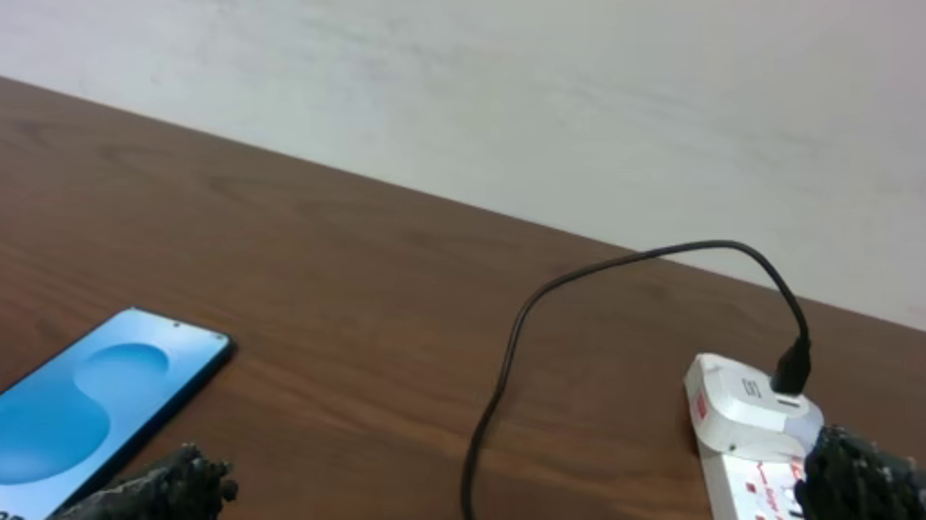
sideways alignment to the phone ... 21cm left
approach-axis distance from the jaw tips to the phone ... 14cm
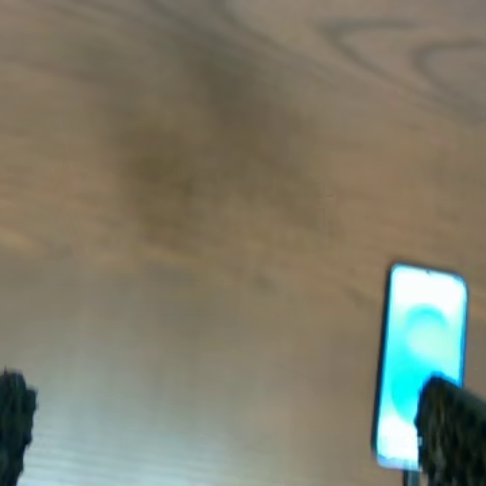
sideways alignment to the phone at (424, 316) ... 17cm right
approach-axis distance from the jaw tips to the phone ... 24cm
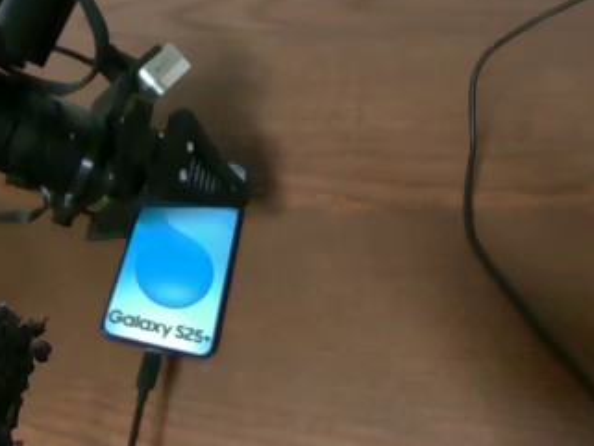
sideways alignment to the phone ... 10cm left
approach-axis distance from the jaw tips to the phone ... 26cm
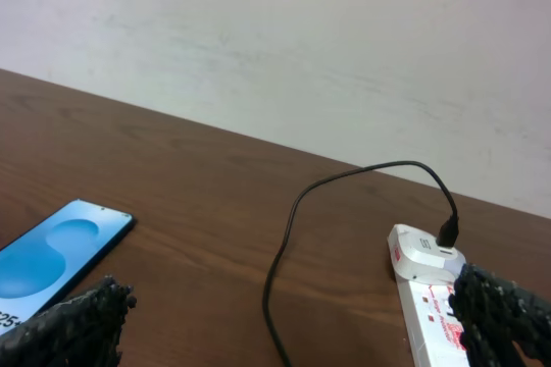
sideways alignment to the phone ... 21cm left
approach-axis distance from the jaw tips to the phone ... 14cm
